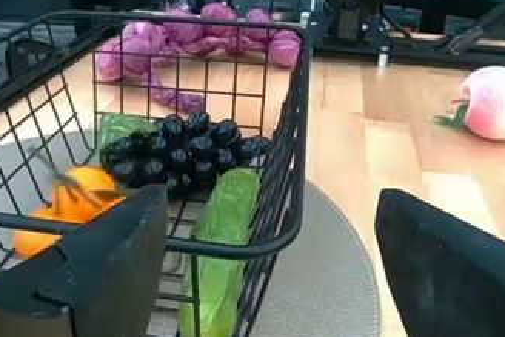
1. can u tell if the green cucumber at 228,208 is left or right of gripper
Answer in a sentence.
To reach the green cucumber at 228,208, the hand has to go left.
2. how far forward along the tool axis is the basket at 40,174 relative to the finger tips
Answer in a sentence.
Looking down the gripper's axis, the fingertips are behind the basket at 40,174 by 30.9 centimetres.
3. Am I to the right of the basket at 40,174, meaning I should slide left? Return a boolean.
true
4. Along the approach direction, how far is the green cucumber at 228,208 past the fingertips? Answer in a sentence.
The approach depth from the fingertips to the green cucumber at 228,208 is about 20.7 centimetres.
